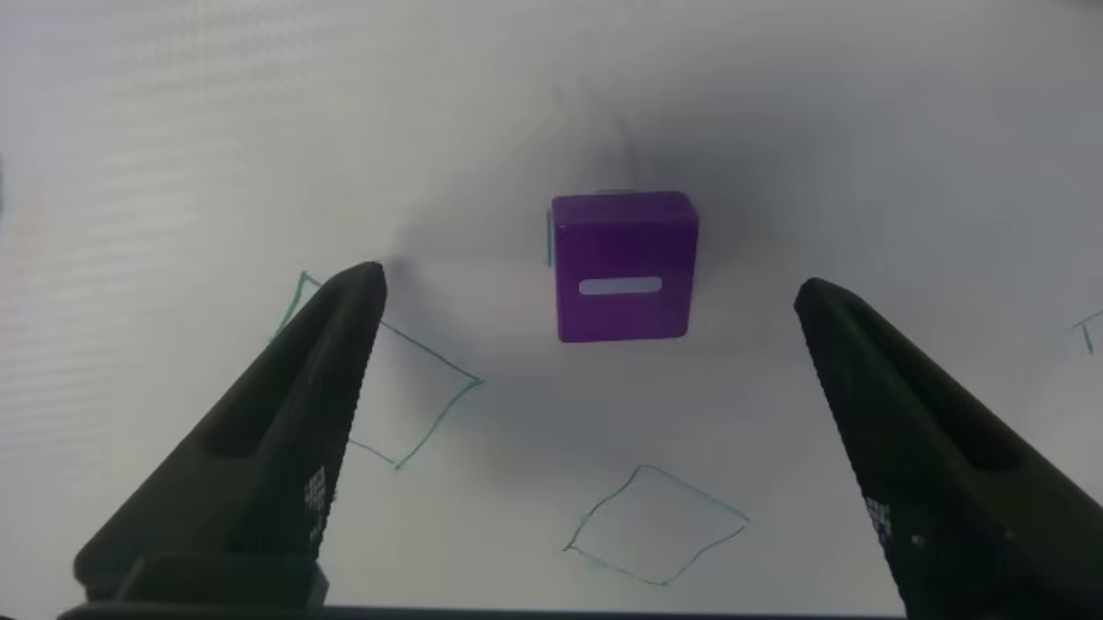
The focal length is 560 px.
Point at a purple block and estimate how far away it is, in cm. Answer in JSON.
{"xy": [624, 266], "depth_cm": 11.7}
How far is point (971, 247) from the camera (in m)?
0.135
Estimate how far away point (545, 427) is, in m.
0.163
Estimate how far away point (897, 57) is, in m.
0.111
